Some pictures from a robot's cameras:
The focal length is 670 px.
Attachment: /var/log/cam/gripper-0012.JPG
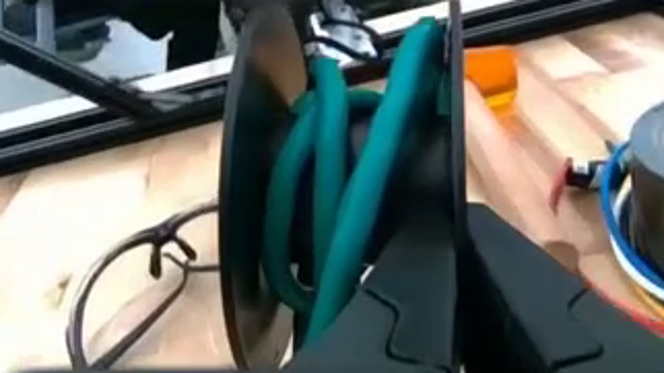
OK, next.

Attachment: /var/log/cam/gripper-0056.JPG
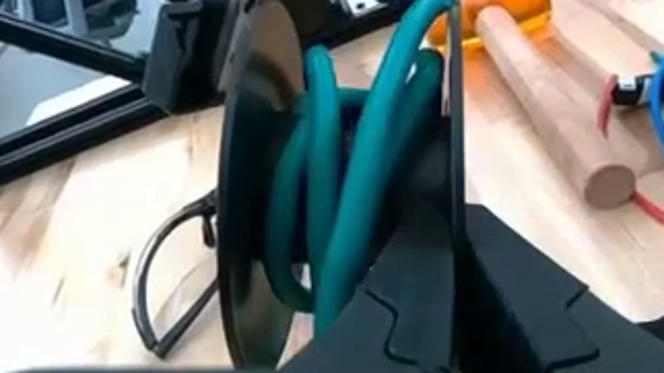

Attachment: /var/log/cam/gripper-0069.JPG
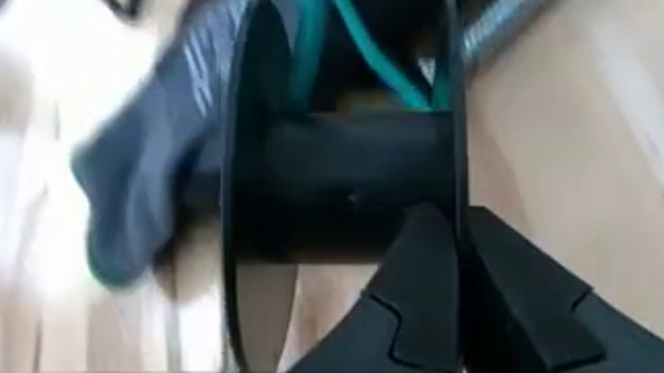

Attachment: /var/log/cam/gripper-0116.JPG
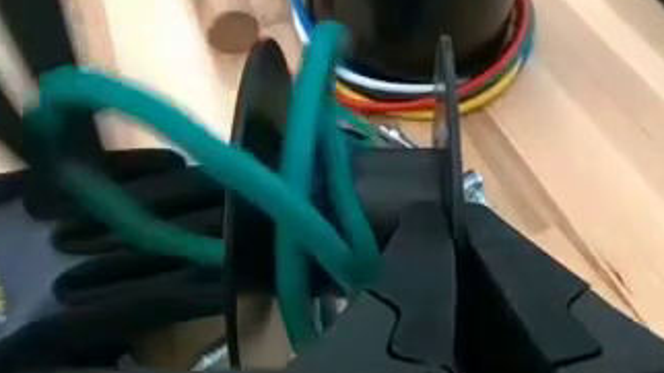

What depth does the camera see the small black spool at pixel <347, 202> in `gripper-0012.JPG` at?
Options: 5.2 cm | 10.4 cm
10.4 cm
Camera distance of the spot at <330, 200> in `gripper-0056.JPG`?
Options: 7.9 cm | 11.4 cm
11.4 cm
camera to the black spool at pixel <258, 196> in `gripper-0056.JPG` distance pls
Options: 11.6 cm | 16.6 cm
11.6 cm
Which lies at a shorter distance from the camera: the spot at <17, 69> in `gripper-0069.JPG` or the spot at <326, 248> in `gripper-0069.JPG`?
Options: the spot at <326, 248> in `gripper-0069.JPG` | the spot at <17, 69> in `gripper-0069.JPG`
the spot at <326, 248> in `gripper-0069.JPG`
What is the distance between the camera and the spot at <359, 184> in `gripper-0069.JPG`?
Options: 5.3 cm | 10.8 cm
10.8 cm
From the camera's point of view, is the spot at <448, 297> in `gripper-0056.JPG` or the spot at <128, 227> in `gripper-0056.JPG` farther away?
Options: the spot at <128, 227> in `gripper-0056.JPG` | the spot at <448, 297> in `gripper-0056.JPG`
the spot at <128, 227> in `gripper-0056.JPG`
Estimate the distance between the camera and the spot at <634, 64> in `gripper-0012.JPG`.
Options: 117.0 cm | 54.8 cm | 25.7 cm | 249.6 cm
54.8 cm
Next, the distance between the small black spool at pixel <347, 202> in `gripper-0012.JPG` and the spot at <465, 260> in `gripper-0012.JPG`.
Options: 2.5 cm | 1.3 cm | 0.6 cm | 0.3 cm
2.5 cm
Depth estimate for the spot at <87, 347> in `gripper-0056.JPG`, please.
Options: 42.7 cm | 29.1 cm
42.7 cm
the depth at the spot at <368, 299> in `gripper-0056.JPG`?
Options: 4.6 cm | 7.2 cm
7.2 cm
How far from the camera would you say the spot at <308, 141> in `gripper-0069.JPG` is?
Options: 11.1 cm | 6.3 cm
11.1 cm
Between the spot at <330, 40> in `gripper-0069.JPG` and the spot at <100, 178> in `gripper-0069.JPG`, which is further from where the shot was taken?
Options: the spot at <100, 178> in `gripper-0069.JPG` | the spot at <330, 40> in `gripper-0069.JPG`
the spot at <100, 178> in `gripper-0069.JPG`
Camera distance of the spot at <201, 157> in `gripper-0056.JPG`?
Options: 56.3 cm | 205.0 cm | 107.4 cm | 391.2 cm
56.3 cm
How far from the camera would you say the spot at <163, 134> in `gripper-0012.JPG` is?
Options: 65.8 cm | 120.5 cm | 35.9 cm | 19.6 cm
65.8 cm
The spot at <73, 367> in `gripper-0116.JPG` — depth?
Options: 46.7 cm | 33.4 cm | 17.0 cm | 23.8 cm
23.8 cm
